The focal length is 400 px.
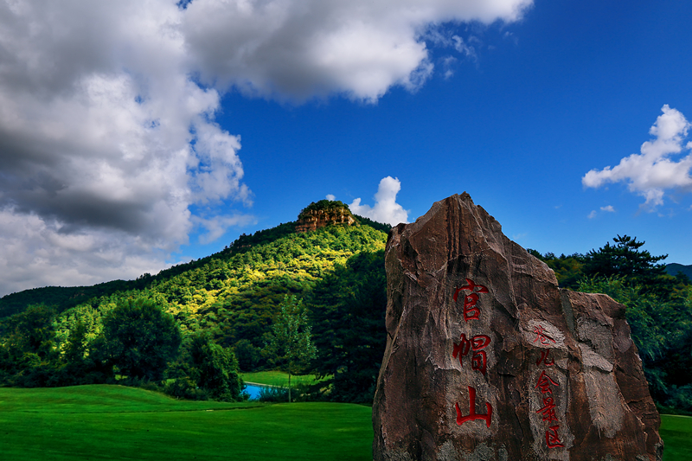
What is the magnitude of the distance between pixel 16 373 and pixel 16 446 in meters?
29.9

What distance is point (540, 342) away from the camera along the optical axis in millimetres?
7711

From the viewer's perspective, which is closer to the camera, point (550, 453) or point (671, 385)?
point (550, 453)

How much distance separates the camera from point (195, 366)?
2873cm

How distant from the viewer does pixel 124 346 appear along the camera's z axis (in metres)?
32.6

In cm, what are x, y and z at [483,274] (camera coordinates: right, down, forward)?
(264, 84, 765)

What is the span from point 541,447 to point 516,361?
4.94ft

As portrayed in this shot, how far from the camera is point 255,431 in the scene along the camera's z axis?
14.6 meters

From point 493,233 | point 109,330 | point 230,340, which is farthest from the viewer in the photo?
point 230,340

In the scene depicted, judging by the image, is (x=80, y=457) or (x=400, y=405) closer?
(x=400, y=405)

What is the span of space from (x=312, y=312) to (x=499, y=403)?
31.0m

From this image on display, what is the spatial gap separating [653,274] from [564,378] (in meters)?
27.2

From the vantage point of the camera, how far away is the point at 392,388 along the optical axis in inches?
282

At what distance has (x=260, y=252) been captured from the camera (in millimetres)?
72000

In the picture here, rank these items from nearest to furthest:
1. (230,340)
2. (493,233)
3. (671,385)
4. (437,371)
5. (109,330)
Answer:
(437,371) → (493,233) → (671,385) → (109,330) → (230,340)

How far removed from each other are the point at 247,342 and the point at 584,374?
39689 mm

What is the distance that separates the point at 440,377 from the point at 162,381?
3218 cm

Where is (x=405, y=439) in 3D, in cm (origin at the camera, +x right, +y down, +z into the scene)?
(103, 365, 696)

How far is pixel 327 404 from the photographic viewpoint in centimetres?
2353

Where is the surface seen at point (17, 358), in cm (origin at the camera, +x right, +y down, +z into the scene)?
(-2740, 1068, 3334)

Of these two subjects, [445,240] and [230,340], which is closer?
[445,240]

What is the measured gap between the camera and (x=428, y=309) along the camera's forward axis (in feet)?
24.3

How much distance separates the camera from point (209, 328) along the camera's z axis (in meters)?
47.8
